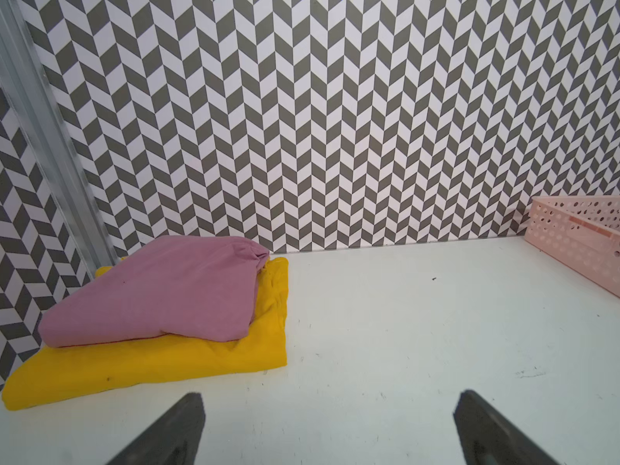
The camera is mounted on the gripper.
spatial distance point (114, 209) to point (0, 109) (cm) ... 15.9
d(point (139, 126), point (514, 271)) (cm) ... 61.7
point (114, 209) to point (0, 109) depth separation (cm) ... 11.7
